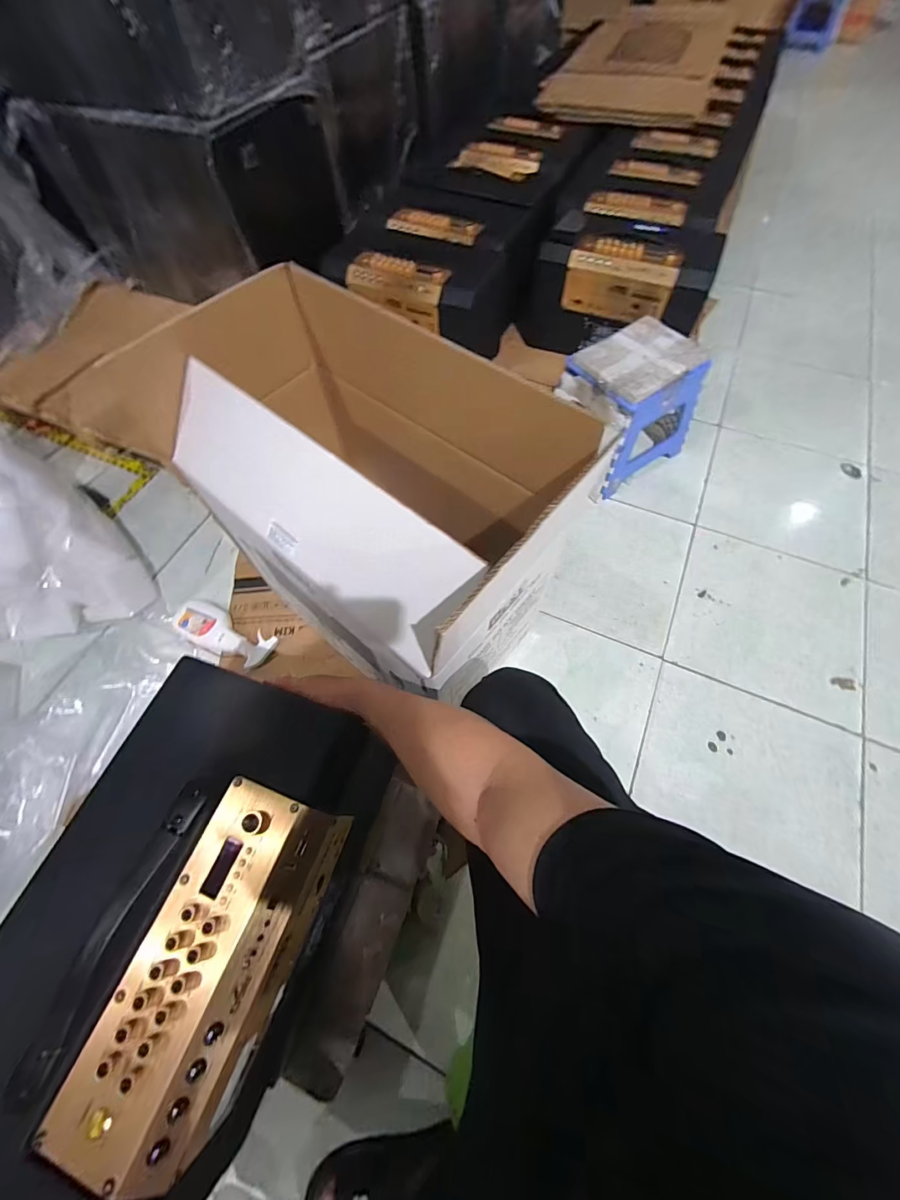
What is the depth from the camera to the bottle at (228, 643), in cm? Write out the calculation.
Opposite edges: (177, 611), (269, 658)
Physical size across the line of sight ≈ 23.5 cm
Apparent size = sqrt((269 - 177)^2 + (658 - 611)^2) = 103 px
Focal length ≈ 430 px
Distance = focal length * physical size / apparent size = 430 * 23.5 / 103 = 98.1 cm
